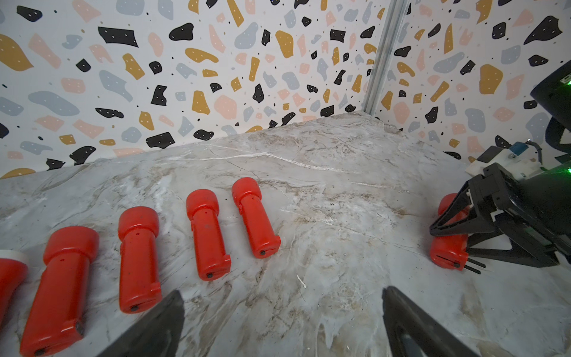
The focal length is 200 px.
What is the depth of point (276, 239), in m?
0.260
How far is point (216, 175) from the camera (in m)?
0.397
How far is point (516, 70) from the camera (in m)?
0.414
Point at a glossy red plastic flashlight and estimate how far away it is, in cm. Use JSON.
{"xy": [139, 284], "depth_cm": 20.8}
